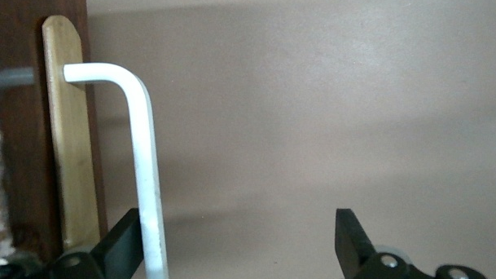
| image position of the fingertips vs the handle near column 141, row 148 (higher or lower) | lower |
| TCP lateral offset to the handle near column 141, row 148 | 0.040 metres to the left |
